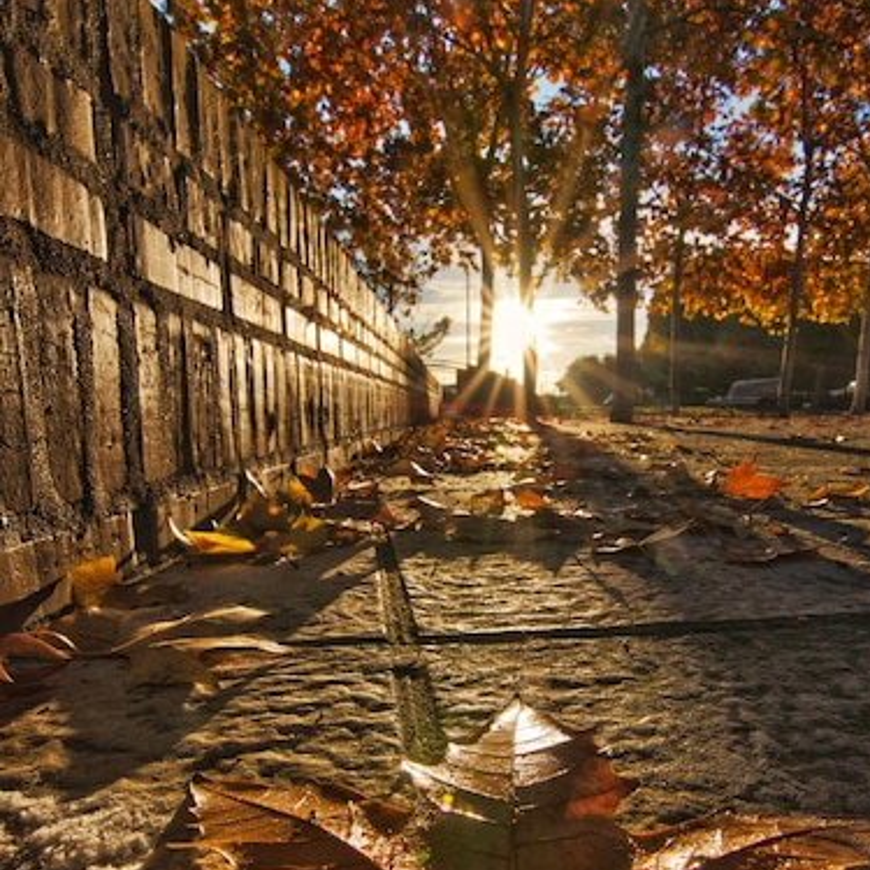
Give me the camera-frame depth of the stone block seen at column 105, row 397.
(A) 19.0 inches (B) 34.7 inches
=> (B)
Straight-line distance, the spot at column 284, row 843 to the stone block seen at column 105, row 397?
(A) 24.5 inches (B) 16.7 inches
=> (A)
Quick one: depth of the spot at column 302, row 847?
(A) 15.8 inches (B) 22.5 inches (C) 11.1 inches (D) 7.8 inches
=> (A)
